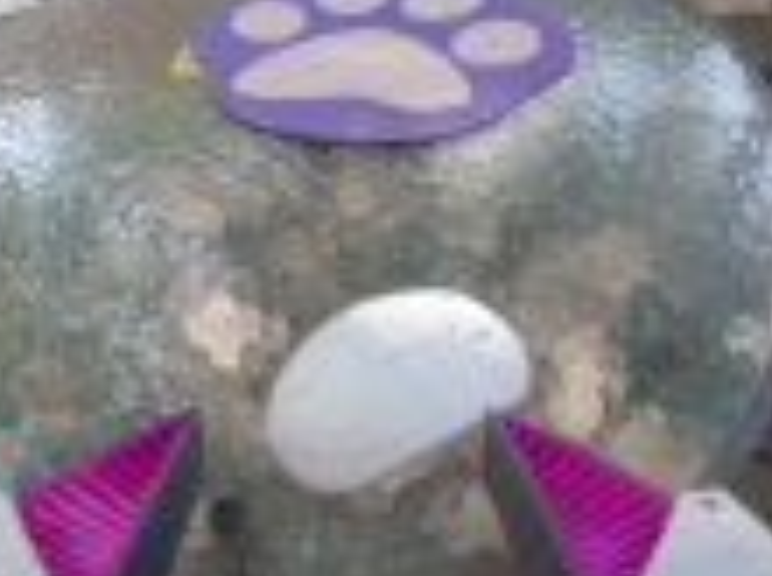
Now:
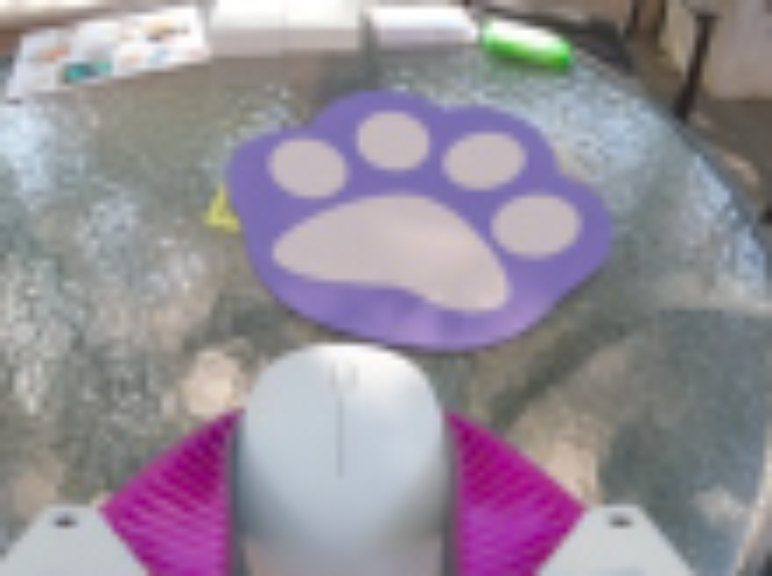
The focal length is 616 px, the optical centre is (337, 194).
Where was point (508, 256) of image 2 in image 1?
[467, 66]
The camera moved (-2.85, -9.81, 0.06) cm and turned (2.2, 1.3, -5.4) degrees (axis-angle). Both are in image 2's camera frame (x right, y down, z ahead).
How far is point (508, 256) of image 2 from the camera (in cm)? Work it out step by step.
Same point in image 1: (467, 66)
Lens distortion: small
Corrected for the turn = (467, 66) rotated by (-2.2, -1.3, 5.4) degrees = (462, 103)
Shift in y = 103 - 256 = -153 px
Pixels from centre = 103 - 194 = -91 px
Depth = (focal length * move down - pixels from centre * move ahead) / shift = (616 * (-9.81) - (-91) * 0.06) / (-153) = (-6042.96 - (-5.46)) / (-153) = -6037.5 / (-153) = 39.5 cm
